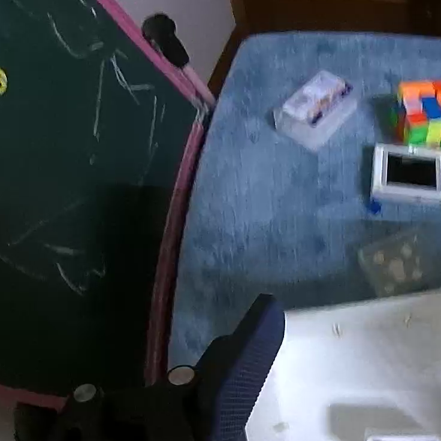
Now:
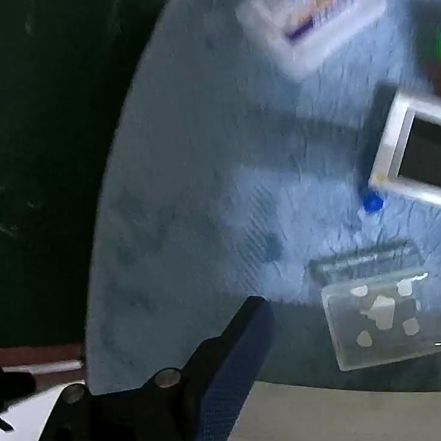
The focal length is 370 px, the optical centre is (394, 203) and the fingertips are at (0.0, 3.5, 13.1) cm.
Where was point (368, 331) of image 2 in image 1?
[390, 282]
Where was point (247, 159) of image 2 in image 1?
[292, 198]
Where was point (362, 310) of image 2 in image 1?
[384, 270]
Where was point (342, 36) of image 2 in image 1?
[337, 122]
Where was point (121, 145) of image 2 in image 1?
[196, 204]
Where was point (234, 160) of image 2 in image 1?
[284, 199]
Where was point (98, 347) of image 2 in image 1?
[181, 347]
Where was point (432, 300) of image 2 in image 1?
[425, 256]
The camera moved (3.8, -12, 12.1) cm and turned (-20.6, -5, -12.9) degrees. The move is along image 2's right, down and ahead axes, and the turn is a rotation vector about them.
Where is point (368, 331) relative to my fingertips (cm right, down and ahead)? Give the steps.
In image 1: (390, 282)
Lens distortion: small
Without the rotation = (390, 282) rotated by (20.6, 5, 12.9) degrees = (420, 149)
Disparity in y = 149 - 331 = -182 px
Pixels from centre = 149 - 203 = -54 px
Depth = (focal length * move down - pixels from centre * move ahead) / disparity = (370 * (-12) - (-54) * 12.1) / (-182) = (-4440 - (-653.4)) / (-182) = -3786.6 / (-182) = 20.8 cm
Right of the camera ~ -1.5 cm
Down from the camera ~ 7.6 cm
Offset = (right, down, depth) - fingertips = (-1.5, 7.6, 20.8) - (0.0, 3.5, 13.1) = (-1.5, 4.1, 7.7) cm
If I closed now, would that point be between the fingertips? no
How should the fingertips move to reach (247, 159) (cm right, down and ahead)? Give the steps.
In image 1: (292, 198)
Lens distortion: noticeable, but triangulation still works here
Without the rotation = (292, 198) rotated by (20.6, 5, 12.9) degrees = (339, 39)
Disparity in y = 39 - 159 = -120 px
Pixels from centre = 39 - 203 = -164 px
Depth = (focal length * move down - pixels from centre * move ahead) / disparity = (370 * (-12) - (-164) * 12.1) / (-120) = (-4440 - (-1984.4)) / (-120) = -2455.6 / (-120) = 20.5 cm
Right of the camera ~ -8.7 cm
Down from the camera ~ -2.6 cm
Offset = (right, down, depth) - fingertips = (-8.7, -2.6, 20.5) - (0.0, 3.5, 13.1) = (-8.7, -6.1, 7.4) cm
If I closed now, would that point be between the fingertips? no
